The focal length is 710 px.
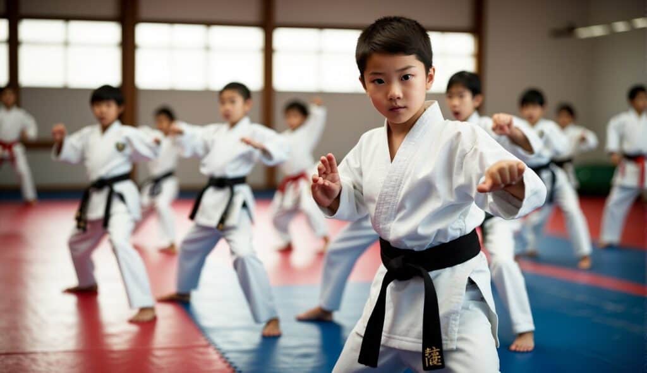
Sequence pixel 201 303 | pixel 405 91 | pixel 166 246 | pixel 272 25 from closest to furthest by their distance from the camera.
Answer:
pixel 405 91 → pixel 201 303 → pixel 166 246 → pixel 272 25

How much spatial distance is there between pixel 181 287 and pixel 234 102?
1.28 meters

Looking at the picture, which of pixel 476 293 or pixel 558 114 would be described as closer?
pixel 476 293

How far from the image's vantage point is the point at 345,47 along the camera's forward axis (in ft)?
43.4

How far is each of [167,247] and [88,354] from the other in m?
3.44

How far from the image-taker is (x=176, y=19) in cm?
1242

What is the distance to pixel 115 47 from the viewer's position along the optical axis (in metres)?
12.2

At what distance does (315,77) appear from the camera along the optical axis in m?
13.2

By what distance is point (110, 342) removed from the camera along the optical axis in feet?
12.2

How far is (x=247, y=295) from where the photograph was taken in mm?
3979

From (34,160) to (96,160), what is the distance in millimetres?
8341

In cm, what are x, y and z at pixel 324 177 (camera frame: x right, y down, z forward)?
(0, -3, 218)

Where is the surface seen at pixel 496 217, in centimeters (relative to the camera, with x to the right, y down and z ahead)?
(99, 18, 407)

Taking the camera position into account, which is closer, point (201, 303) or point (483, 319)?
point (483, 319)

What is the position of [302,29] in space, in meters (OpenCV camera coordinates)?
(-0.38, -2.89, 13.02)

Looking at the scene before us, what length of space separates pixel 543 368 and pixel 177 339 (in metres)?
1.89

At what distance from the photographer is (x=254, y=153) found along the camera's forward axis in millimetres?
4281

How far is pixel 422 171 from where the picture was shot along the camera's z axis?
2.08m

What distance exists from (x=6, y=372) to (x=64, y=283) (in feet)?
6.79

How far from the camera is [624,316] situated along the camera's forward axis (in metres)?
4.39

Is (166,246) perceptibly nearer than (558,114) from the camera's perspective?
Yes

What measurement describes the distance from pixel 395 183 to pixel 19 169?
9.11 metres

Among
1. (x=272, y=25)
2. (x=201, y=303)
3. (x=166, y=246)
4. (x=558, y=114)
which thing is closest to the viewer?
(x=201, y=303)
